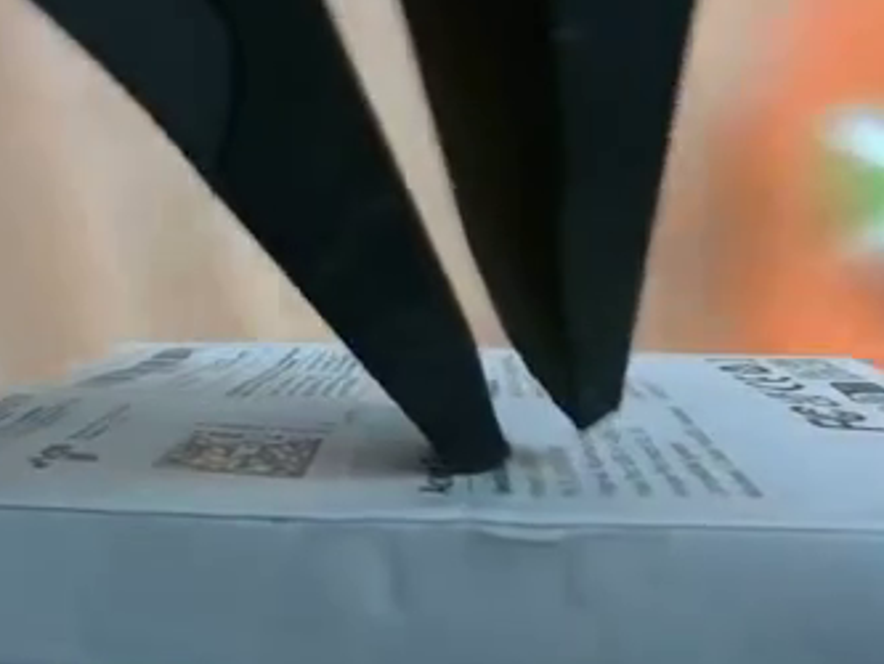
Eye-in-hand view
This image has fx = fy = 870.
how far is the box at x=808, y=548 away from the gripper tips
No need to be exact. Tell me briefly.
6 cm in a straight line.
